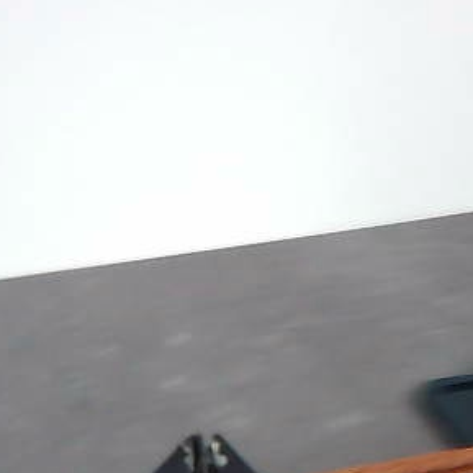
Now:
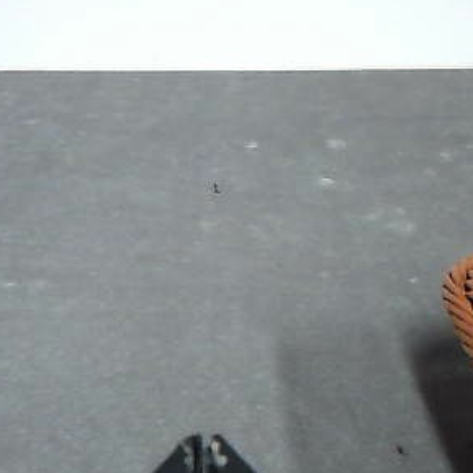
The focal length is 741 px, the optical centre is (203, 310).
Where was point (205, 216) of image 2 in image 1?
[73, 439]
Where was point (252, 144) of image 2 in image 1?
[107, 351]
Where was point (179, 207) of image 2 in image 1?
[49, 432]
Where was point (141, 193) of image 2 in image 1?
[14, 423]
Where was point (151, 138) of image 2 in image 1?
[15, 357]
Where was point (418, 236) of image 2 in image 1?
[252, 430]
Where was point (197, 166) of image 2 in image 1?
[60, 383]
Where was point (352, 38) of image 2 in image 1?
[180, 230]
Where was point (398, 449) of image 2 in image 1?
out of view
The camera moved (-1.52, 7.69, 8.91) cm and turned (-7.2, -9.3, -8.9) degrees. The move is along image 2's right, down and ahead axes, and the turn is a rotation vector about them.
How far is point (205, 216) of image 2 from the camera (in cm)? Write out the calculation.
Match in image 1: (73, 439)
Lens distortion: small
Without the rotation = (73, 439) rotated by (7.2, 9.3, 8.9) degrees = (184, 332)
Parallax in y = 332 - 216 = 116 px
Pixels from centre = 332 - 310 = 22 px
Depth = (focal length * move down - pixels from centre * move ahead) / parallax = (741 * 7.69 - 22 * 8.91) / 116 = (5698.29 - 196.02) / 116 = 5502.27 / 116 = 47.4 cm
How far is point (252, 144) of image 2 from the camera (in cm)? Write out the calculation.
Match in image 1: (107, 351)
Lens distortion: small
Without the rotation = (107, 351) rotated by (7.2, 9.3, 8.9) degrees = (230, 252)
Parallax in y = 252 - 144 = 108 px
Pixels from centre = 252 - 310 = -58 px
Depth = (focal length * move down - pixels from centre * move ahead) / parallax = (741 * 7.69 - (-58) * 8.91) / 108 = (5698.29 - (-516.78)) / 108 = 6215.07 / 108 = 57.5 cm
